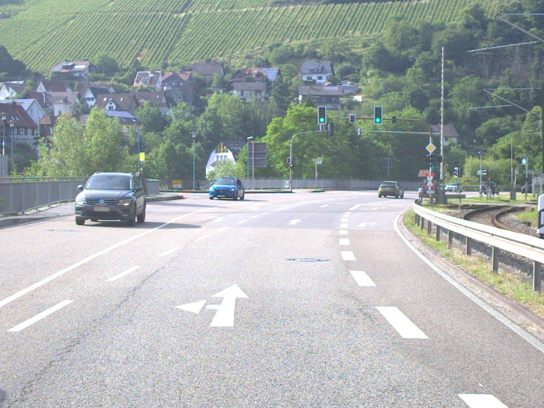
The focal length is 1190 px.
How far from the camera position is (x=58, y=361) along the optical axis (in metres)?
10.1

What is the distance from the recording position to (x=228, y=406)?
8.10 meters

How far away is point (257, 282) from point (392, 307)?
148 inches

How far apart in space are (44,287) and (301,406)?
29.7 ft

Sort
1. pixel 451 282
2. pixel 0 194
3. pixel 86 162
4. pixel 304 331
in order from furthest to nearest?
pixel 86 162
pixel 0 194
pixel 451 282
pixel 304 331

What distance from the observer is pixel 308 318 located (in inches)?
531

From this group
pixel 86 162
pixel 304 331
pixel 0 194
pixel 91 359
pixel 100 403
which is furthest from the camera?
pixel 86 162

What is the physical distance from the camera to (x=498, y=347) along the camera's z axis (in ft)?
37.2

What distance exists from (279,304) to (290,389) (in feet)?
19.7

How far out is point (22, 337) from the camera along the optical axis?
37.4 feet

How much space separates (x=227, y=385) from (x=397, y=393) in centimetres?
130

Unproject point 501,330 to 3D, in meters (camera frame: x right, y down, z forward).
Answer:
(2.44, 1.34, 12.73)

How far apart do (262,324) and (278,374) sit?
3.36 metres

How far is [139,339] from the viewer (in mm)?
11420

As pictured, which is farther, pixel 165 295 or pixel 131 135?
pixel 131 135

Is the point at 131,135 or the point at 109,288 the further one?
the point at 131,135

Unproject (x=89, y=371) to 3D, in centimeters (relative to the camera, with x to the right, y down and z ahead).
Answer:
(-145, 133, 947)

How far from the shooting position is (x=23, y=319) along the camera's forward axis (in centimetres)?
1287

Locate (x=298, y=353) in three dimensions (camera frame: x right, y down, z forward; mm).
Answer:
(240, 1331, 10649)

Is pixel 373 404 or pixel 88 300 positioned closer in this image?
pixel 373 404

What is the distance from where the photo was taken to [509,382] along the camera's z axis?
31.2 ft

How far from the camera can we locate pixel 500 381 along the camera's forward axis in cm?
938

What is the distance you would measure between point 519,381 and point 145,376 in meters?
2.95
